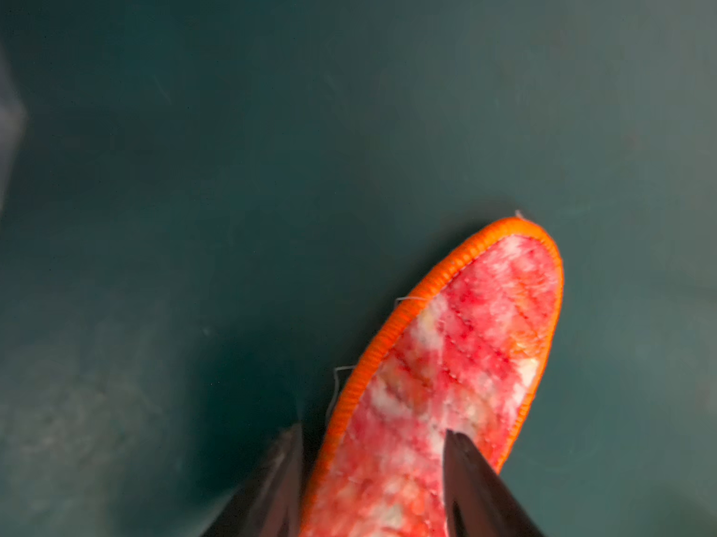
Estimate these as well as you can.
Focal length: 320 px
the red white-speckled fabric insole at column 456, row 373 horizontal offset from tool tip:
right by 0.03m
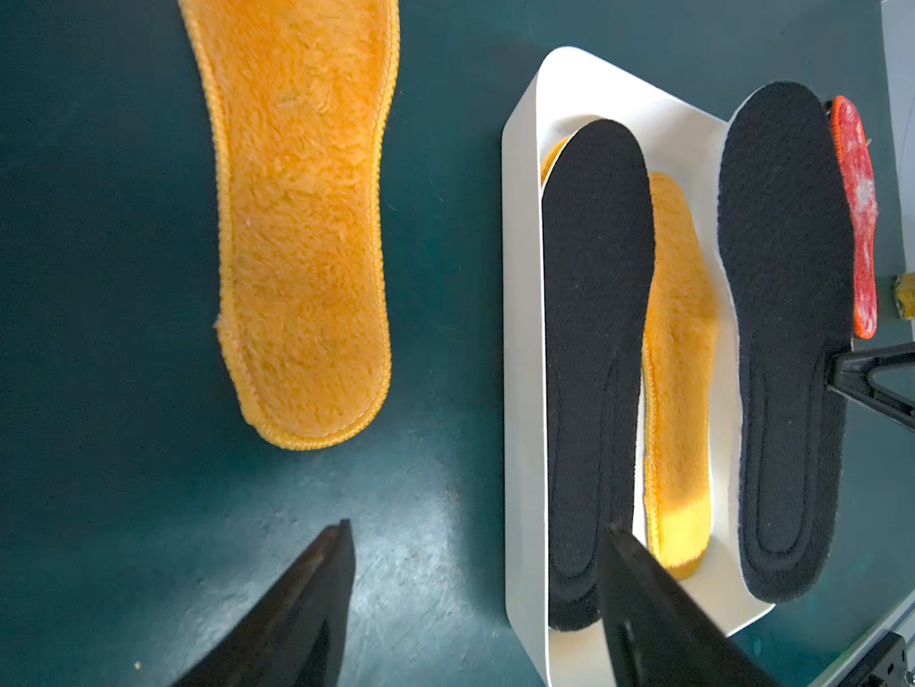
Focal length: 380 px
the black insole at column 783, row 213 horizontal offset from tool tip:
right by 0.14m
